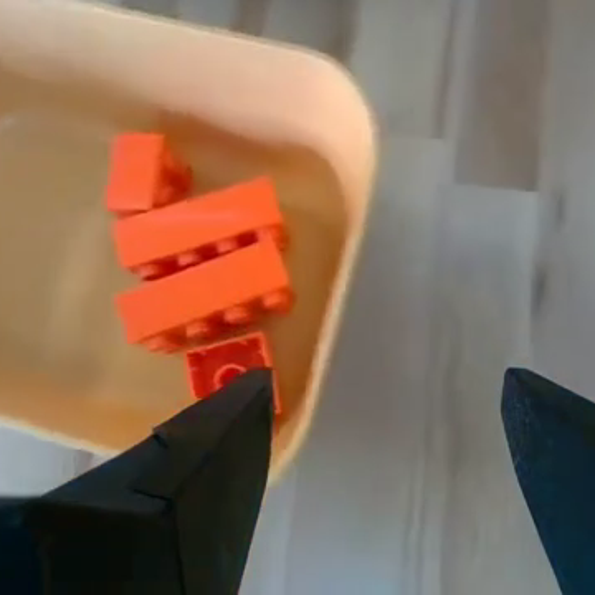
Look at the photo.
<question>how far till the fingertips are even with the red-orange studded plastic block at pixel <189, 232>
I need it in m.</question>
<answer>0.108</answer>
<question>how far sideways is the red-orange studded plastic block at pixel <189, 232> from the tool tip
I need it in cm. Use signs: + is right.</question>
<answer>-7.3</answer>
